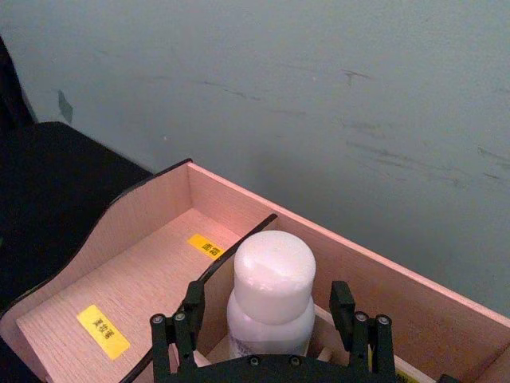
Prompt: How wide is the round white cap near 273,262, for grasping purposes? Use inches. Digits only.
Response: 1.3

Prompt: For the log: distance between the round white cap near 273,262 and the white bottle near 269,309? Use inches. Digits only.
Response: 0.8

